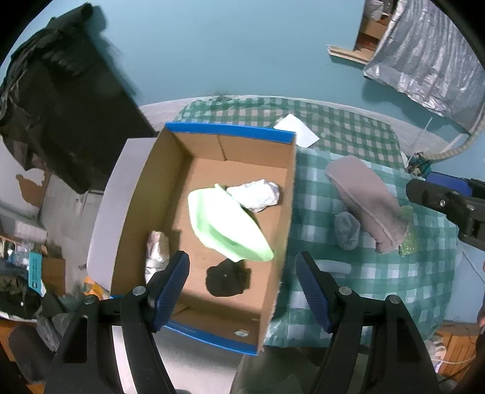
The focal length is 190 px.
How wide does the hand have to open to take the small cloth at pixel [219, 222]?
(A) 6.9 inches
(B) 3.3 inches
B
Hey, which is nearer the camera, the box at pixel [189, 156] or the paper sheet at pixel [305, 137]?
(A) the box
(B) the paper sheet
A
How far is the small cloth at pixel [219, 222] from the paper sheet at pixel [305, 137]?
(A) 11.8 inches
(B) 24.0 inches
(C) 48.7 inches
B
Could you estimate how far the small cloth at pixel [219, 222] is from the camera?
(A) 22.6 inches
(B) 12.5 inches
B
